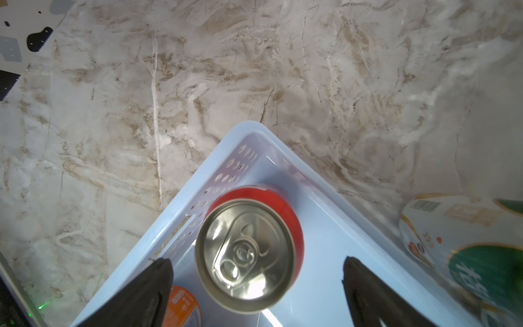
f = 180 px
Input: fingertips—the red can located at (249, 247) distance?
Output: 1.0 cm
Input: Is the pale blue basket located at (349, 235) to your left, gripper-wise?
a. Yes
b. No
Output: b. No
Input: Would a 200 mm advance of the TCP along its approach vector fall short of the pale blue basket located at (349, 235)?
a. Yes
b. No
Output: b. No
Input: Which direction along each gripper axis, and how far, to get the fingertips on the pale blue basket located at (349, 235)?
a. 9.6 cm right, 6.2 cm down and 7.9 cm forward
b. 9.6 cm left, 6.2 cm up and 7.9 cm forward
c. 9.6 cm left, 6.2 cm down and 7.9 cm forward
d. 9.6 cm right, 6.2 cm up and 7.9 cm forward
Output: a. 9.6 cm right, 6.2 cm down and 7.9 cm forward
